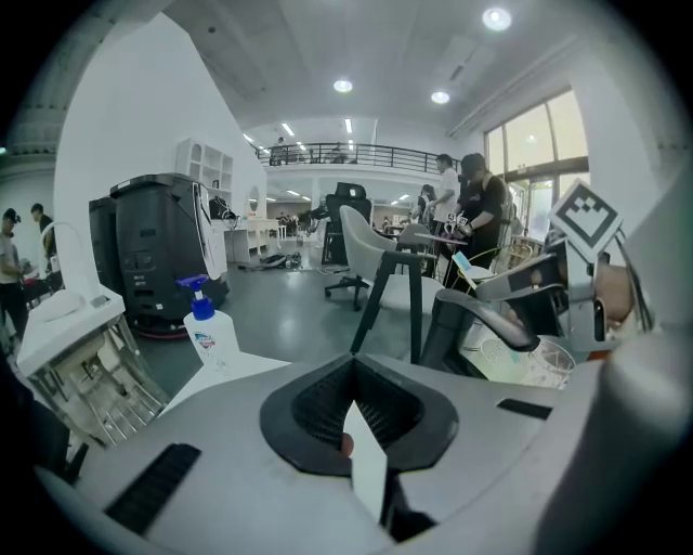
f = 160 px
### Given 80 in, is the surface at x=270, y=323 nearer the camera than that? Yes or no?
yes

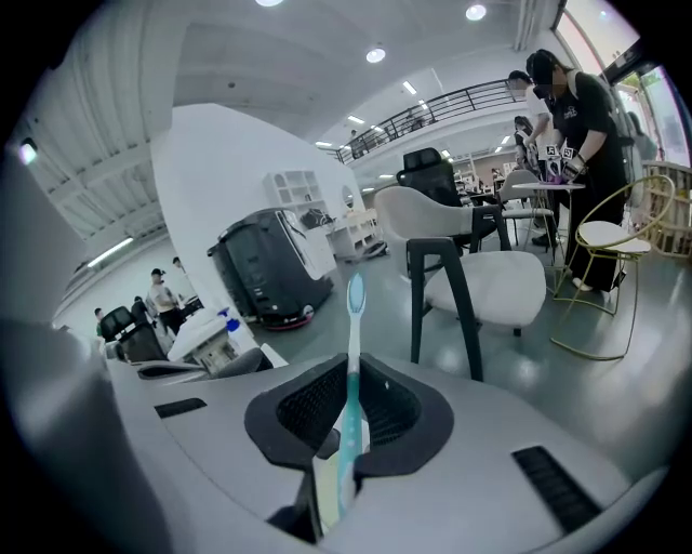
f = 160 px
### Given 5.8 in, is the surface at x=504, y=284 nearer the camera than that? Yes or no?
no

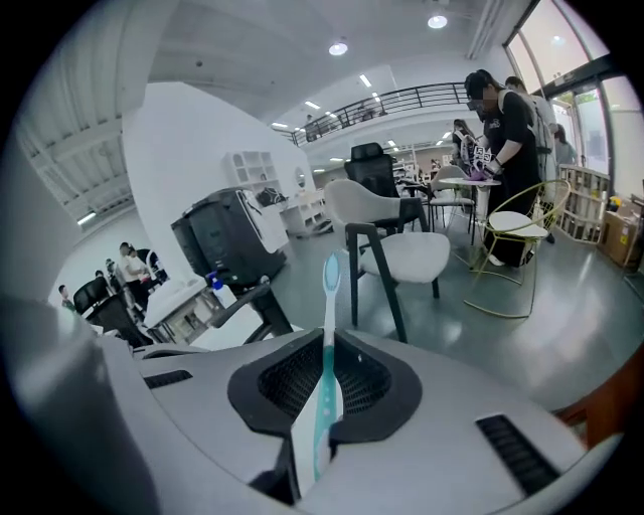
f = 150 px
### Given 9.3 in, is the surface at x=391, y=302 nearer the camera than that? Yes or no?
no

